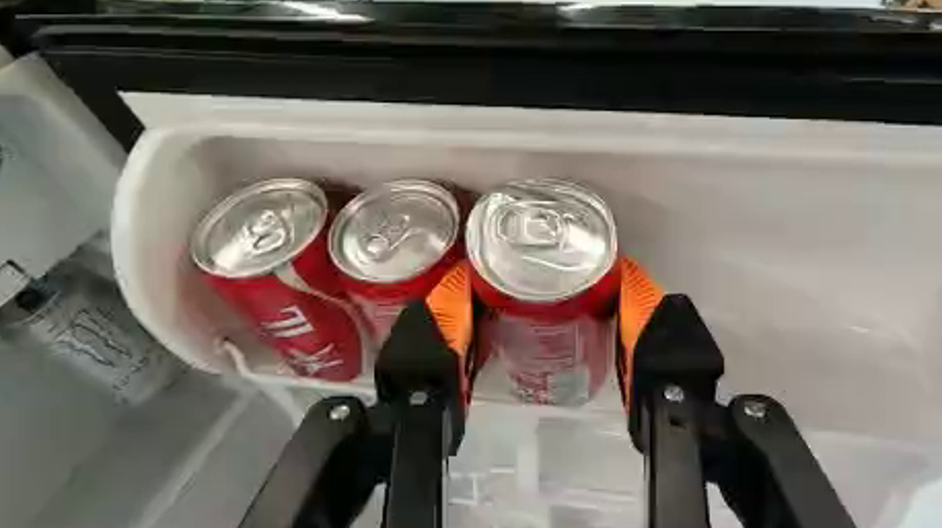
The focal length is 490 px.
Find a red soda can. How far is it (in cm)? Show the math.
Pixel: (395, 233)
Endpoints: (347, 293), (444, 187)
Apparent size = sqrt((444 - 347)**2 + (293 - 187)**2) = 144 px
Physical size ~ 5.8 cm
Depth = focal length * physical size / apparent size = 490 * 5.8 / 144 = 19.7 cm
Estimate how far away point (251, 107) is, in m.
0.196
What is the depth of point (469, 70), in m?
0.175
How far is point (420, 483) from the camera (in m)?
0.105
